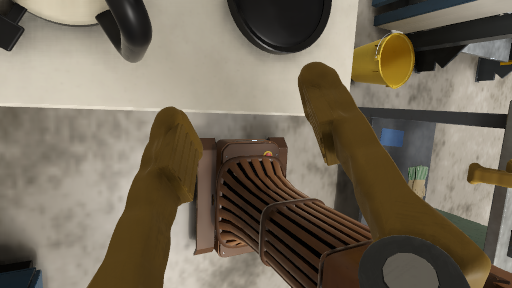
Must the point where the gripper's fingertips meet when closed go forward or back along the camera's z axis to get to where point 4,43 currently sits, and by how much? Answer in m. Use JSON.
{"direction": "forward", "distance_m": 0.157}

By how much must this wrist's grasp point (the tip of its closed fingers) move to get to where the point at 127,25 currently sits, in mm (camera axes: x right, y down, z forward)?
(-88, -71, 69)

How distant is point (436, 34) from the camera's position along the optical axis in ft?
5.627

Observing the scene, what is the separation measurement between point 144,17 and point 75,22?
0.547 feet

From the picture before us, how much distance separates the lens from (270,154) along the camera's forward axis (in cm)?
130.4

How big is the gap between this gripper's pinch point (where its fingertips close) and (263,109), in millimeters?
336

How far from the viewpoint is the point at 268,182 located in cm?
114.8

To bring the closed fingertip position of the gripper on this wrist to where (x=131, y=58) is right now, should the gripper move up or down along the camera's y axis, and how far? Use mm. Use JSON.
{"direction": "up", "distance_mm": 71}

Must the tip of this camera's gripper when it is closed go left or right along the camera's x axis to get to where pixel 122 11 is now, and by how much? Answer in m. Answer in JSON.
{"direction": "left", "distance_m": 0.088}

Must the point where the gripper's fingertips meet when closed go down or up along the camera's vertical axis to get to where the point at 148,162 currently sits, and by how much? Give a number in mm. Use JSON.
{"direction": "down", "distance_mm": 22}

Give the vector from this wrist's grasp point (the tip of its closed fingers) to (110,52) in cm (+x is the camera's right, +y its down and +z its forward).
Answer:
(-17.9, -10.1, 22.2)

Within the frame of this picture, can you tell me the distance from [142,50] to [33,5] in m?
0.136

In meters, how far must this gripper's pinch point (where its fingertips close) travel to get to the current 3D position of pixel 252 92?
0.327

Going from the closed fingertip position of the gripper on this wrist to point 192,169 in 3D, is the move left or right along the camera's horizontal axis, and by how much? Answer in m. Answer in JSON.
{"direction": "left", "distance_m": 0.024}

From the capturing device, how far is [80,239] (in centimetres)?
118.7

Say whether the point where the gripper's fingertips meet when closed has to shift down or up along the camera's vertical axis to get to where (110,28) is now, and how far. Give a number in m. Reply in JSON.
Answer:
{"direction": "up", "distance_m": 0.112}

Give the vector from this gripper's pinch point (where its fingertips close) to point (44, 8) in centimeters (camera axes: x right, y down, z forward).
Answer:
(-20.4, -11.9, 14.5)

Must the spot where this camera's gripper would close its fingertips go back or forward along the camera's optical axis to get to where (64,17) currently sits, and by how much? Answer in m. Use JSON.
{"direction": "forward", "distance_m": 0.164}

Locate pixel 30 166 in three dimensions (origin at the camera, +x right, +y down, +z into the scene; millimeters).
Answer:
(-852, 85, 1072)
